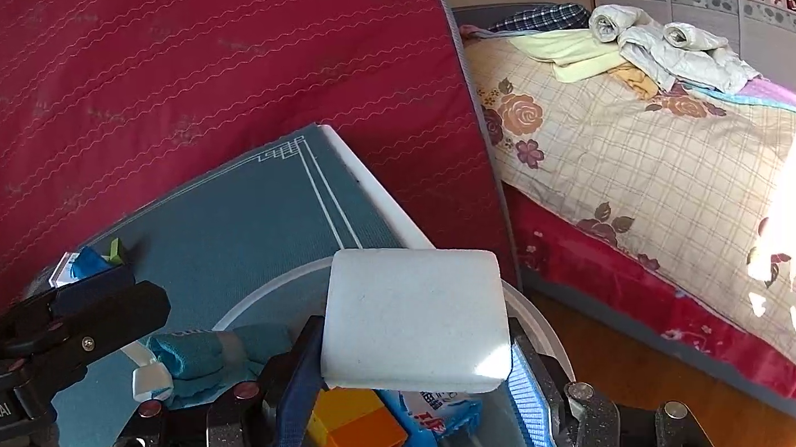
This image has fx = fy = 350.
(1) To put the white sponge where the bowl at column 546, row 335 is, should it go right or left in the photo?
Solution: right
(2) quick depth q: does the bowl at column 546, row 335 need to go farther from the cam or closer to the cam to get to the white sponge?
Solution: closer
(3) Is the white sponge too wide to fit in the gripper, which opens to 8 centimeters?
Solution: nope
